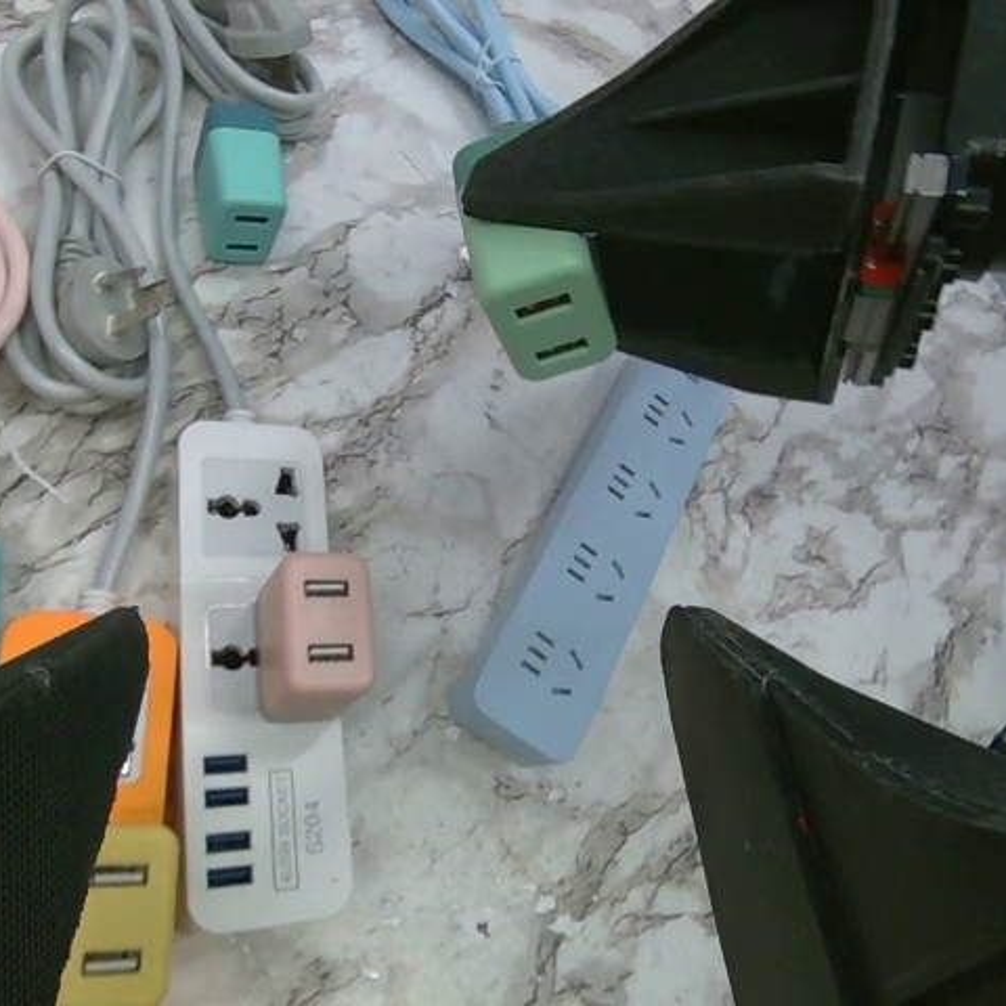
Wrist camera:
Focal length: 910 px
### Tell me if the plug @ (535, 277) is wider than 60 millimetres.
No

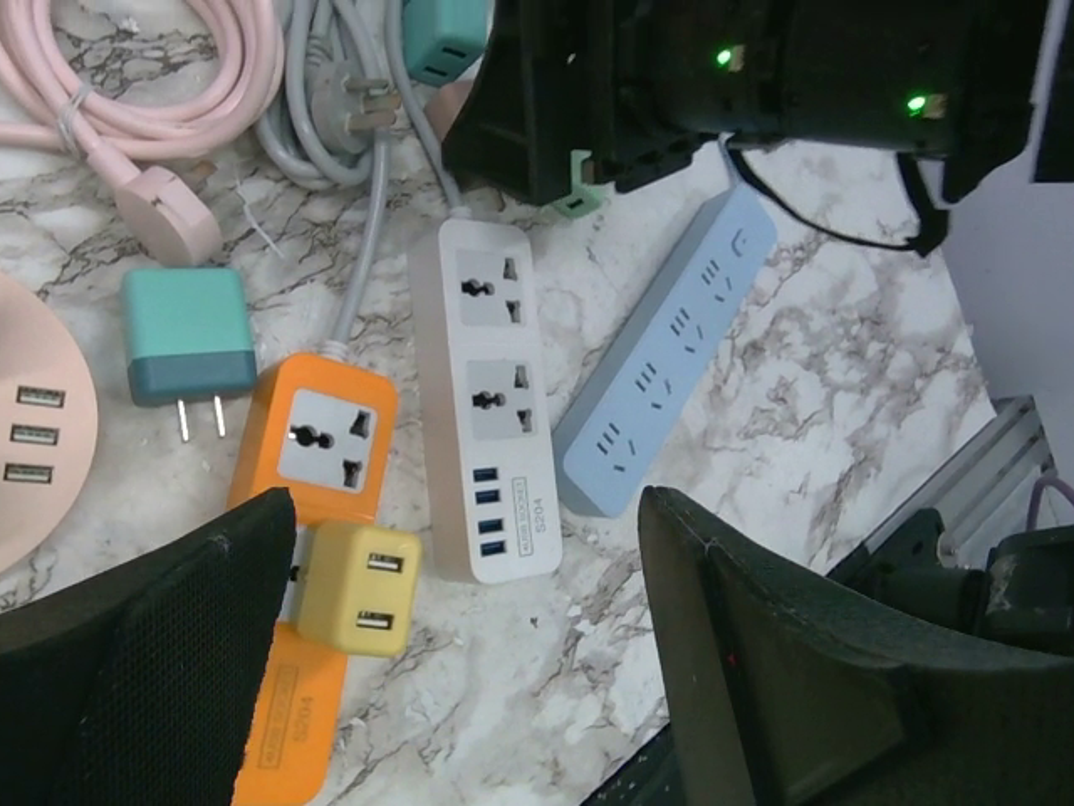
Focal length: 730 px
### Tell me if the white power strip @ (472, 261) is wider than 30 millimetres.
Yes

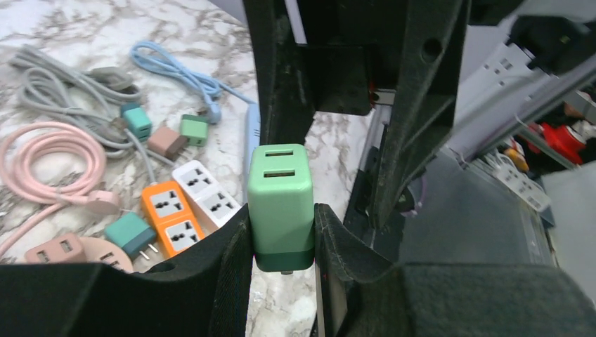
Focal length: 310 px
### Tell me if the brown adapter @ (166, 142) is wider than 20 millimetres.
Yes

